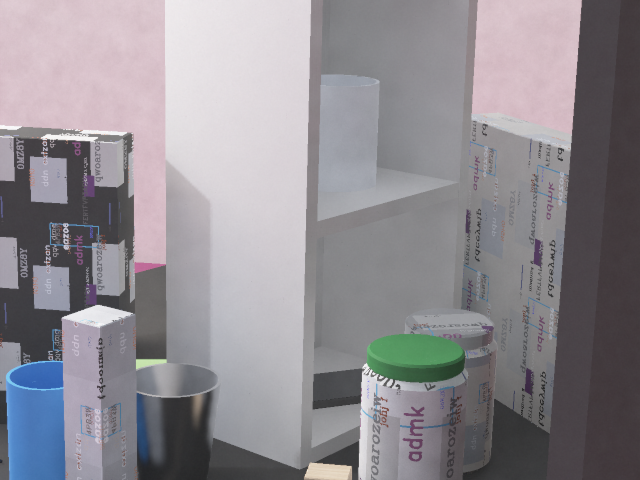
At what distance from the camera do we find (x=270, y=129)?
1.171 metres

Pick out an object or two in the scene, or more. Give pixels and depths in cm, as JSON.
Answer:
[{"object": "cup", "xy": [175, 420], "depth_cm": 113.9}]

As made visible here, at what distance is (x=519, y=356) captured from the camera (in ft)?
4.437

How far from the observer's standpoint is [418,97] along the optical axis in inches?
53.42

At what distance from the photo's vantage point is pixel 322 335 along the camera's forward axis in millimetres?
1497

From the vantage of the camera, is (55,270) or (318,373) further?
(318,373)

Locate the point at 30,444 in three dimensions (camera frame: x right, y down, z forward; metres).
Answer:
(-0.239, 0.169, 1.126)

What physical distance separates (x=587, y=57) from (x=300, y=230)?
561 millimetres

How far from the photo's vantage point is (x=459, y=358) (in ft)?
3.573

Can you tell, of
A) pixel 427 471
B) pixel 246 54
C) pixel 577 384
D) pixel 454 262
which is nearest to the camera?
pixel 577 384

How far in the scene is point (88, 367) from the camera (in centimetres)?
106.4

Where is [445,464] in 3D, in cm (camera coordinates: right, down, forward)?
(10.1, 18.1, 109.5)

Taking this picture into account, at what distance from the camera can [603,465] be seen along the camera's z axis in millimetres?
693

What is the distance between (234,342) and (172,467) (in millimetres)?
142

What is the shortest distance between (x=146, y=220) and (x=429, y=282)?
3.419 meters

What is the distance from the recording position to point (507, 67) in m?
4.434

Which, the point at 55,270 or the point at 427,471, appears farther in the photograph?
the point at 55,270

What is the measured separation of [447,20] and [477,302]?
0.297 meters
